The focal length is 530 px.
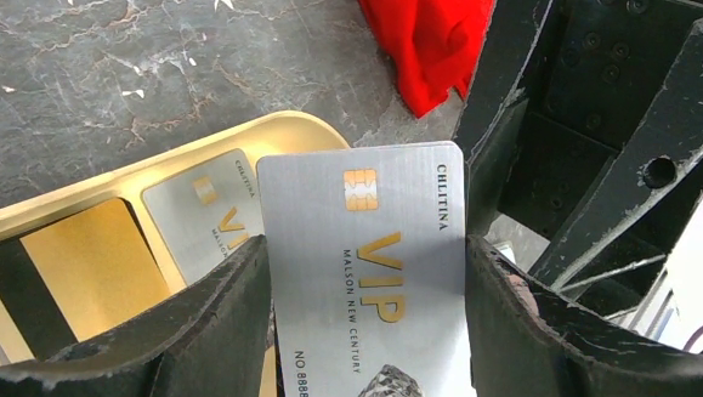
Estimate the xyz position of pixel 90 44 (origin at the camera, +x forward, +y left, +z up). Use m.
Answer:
(0.210, 0.103, 0.061)

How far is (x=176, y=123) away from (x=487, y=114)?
134 millimetres

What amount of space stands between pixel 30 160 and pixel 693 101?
0.700 ft

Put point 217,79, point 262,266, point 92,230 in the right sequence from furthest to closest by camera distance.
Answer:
point 217,79 → point 92,230 → point 262,266

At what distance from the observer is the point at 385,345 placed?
5.93 inches

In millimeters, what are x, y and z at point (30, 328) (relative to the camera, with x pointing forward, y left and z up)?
(170, 101, -41)

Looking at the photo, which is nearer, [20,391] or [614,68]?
[20,391]

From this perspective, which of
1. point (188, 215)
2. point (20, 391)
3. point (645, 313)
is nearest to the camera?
point (20, 391)

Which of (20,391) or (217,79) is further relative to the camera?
(217,79)

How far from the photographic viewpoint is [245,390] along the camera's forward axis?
0.366 ft

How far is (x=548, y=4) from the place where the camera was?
164 mm

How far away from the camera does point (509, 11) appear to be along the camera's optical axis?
171 millimetres

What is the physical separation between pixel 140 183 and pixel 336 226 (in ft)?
0.34

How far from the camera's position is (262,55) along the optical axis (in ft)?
0.89

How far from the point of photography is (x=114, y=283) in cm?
19.1

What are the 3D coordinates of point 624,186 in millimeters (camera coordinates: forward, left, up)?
(148, -79, 4)

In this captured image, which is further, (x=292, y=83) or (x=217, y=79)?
(x=292, y=83)

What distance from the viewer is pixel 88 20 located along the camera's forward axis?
0.692 feet

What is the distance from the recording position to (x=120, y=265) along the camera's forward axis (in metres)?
0.19

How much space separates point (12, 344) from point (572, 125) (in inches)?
7.76

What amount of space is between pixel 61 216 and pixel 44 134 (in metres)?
0.03

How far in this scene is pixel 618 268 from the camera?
17.3 centimetres

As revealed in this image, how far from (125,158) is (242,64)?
7.8cm
